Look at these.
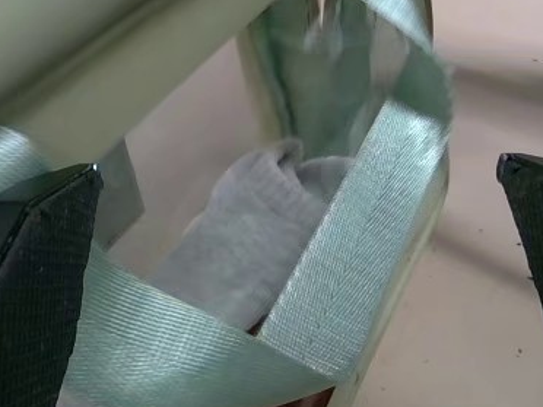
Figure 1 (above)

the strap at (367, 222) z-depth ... 0.160 m
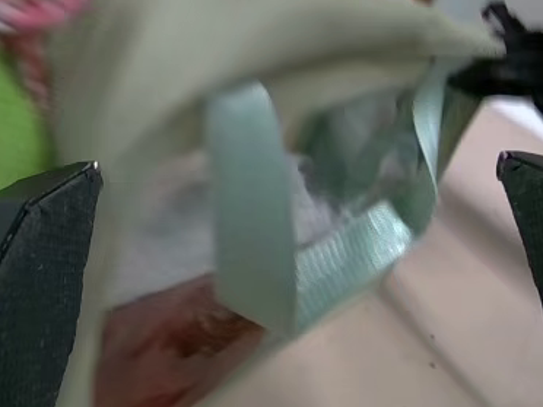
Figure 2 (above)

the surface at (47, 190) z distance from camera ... 0.081 m
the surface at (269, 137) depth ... 0.122 m
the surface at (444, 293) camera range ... 0.360 m
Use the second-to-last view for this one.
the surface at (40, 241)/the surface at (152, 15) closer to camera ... The surface at (40, 241)
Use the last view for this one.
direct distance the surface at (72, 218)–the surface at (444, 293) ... 0.309 m
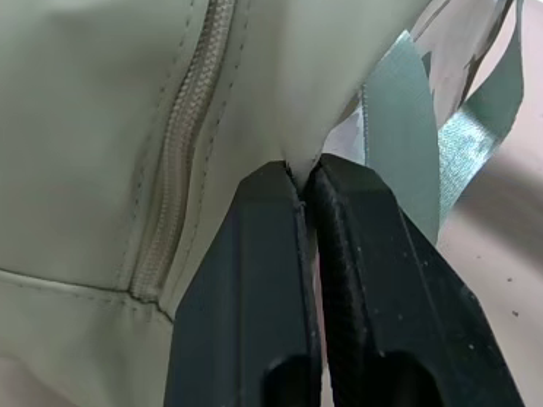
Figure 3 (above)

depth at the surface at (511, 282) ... 0.295 m
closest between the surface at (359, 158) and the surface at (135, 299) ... The surface at (359, 158)
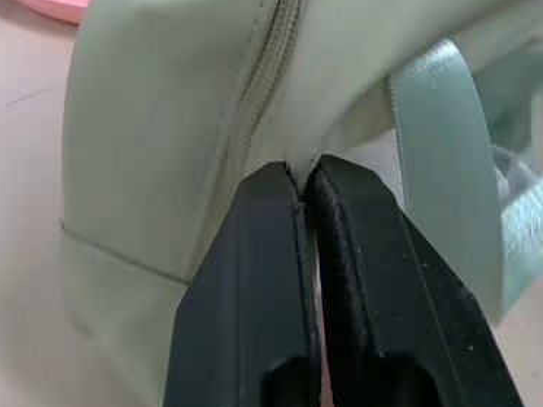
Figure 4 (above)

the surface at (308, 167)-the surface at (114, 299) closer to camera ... The surface at (308, 167)
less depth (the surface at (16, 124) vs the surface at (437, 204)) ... The surface at (437, 204)
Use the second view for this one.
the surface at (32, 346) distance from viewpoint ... 0.073 m
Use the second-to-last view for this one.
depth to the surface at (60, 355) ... 0.144 m
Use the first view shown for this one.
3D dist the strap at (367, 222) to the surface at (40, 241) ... 0.103 m
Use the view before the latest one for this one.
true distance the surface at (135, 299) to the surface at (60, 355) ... 0.025 m
